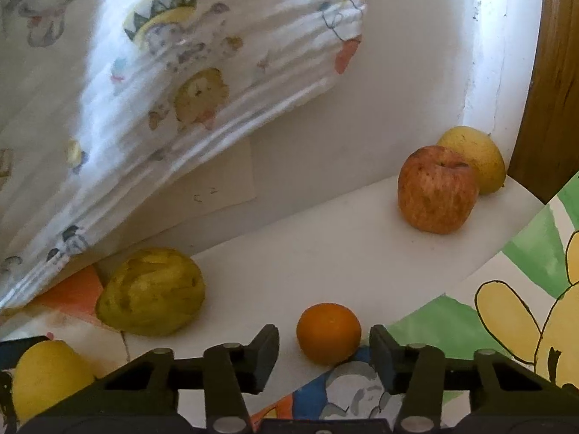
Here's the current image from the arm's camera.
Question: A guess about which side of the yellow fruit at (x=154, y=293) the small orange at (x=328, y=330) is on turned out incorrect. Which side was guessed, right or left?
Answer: left

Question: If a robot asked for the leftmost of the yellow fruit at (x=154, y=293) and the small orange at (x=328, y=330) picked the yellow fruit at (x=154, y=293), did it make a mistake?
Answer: no

